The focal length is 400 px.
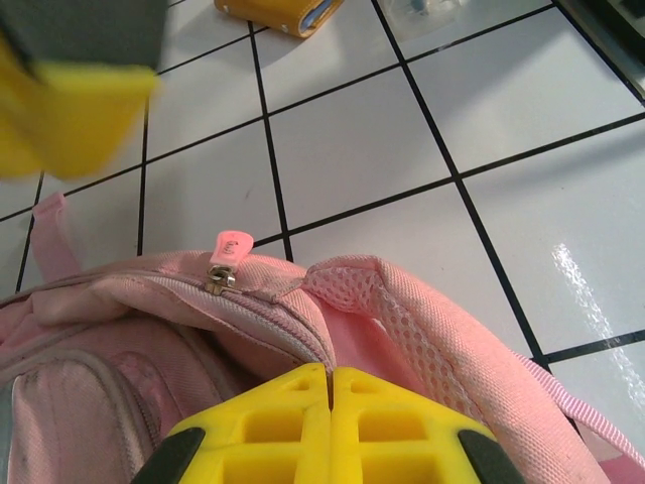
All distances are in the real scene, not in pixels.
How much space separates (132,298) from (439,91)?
0.209 m

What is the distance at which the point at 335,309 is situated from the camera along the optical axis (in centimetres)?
12.7

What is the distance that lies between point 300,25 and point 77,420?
282 mm

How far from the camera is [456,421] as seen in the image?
0.067 metres

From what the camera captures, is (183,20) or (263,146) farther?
(183,20)

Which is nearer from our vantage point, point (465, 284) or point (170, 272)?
point (170, 272)

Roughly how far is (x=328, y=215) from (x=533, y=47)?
0.161 m

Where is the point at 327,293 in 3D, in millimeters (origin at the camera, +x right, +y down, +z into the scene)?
(2, 15, 125)

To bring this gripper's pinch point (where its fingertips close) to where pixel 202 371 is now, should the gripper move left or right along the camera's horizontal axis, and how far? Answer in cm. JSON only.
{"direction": "left", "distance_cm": 4.4}

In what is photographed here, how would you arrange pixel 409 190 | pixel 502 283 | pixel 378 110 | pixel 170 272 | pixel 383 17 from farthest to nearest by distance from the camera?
pixel 383 17, pixel 378 110, pixel 409 190, pixel 502 283, pixel 170 272

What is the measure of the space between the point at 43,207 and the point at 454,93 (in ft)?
1.019

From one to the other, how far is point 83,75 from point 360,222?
152 millimetres

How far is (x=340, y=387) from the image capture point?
7.9cm

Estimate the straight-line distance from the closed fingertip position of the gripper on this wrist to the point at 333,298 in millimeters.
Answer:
35

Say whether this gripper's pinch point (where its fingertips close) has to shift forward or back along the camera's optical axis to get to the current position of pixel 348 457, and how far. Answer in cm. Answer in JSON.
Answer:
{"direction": "back", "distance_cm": 3.6}

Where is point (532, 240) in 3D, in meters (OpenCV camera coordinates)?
(0.101, -0.002, 0.188)

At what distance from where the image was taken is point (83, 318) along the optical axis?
16.5 centimetres

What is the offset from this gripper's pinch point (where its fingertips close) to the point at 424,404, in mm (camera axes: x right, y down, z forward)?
(18, -5, -21)

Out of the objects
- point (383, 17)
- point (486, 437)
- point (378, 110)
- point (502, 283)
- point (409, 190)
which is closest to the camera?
point (486, 437)

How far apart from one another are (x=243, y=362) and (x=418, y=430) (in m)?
0.085

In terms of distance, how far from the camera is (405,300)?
110 millimetres

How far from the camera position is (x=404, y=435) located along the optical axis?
0.241 feet

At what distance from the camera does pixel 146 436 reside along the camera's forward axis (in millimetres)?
136

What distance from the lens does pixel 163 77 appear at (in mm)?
341

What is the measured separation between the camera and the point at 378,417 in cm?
7.2

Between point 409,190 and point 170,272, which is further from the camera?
point 409,190

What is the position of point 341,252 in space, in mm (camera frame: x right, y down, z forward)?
(11, 5, 216)
